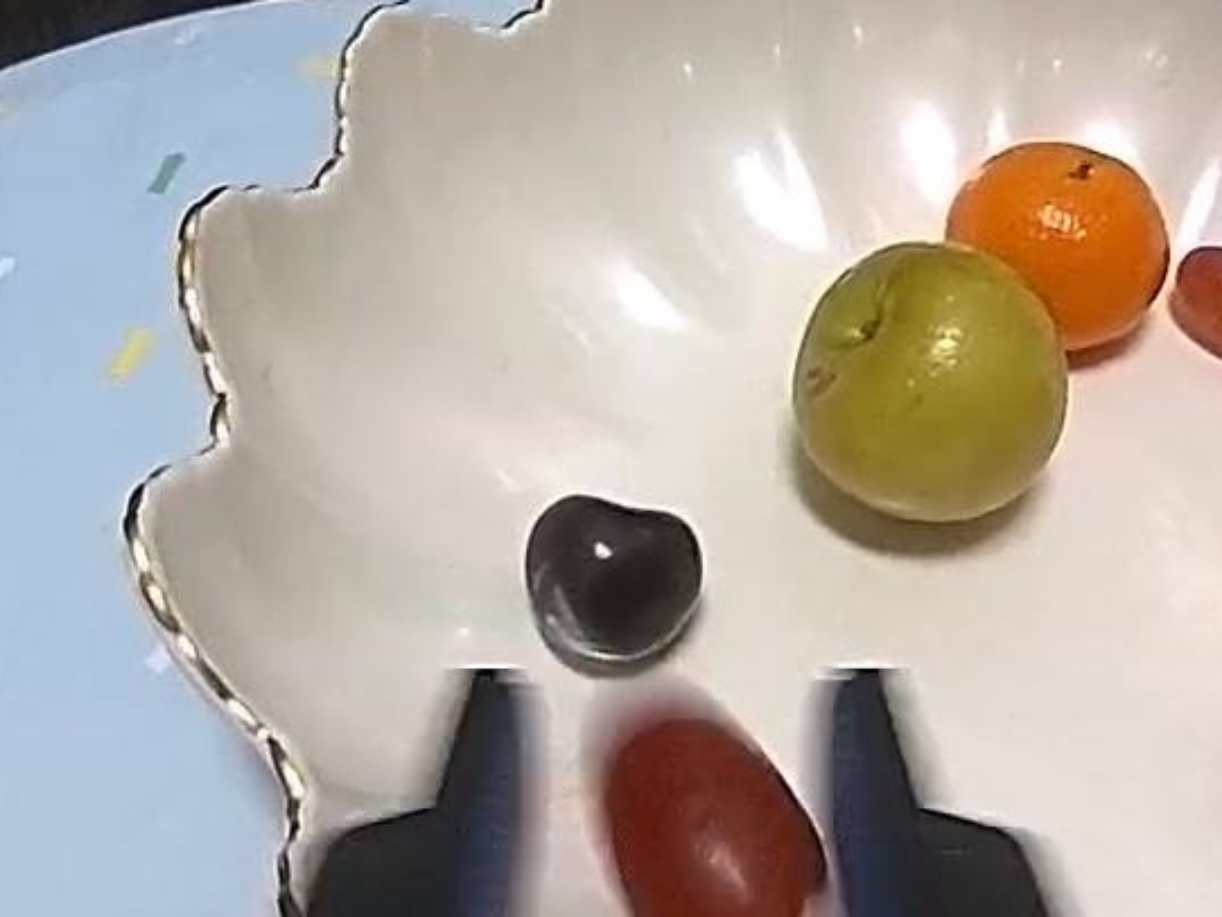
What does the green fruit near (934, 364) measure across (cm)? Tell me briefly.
4.6 cm
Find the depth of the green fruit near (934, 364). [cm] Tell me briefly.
It's roughly 22.2 cm from the lens.
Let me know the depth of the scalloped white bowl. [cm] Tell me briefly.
Estimated at 27.5 cm.
